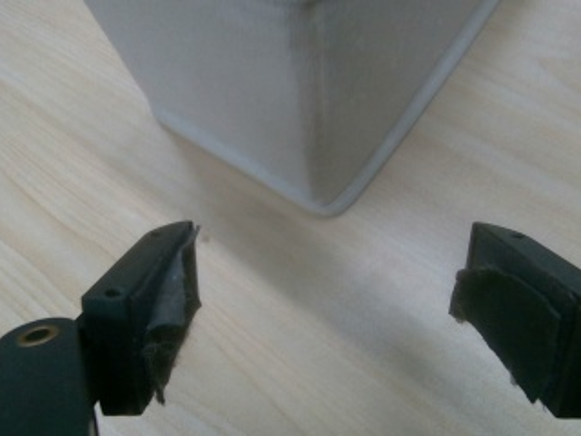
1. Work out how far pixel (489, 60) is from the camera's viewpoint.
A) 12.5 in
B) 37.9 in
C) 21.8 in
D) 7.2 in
D) 7.2 in
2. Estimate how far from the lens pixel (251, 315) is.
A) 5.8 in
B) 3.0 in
A) 5.8 in
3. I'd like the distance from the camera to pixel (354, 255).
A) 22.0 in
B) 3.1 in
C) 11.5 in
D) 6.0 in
D) 6.0 in
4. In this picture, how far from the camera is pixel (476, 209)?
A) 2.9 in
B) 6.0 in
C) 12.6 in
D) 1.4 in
B) 6.0 in
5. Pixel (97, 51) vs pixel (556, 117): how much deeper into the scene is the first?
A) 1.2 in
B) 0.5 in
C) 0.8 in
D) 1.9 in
D) 1.9 in
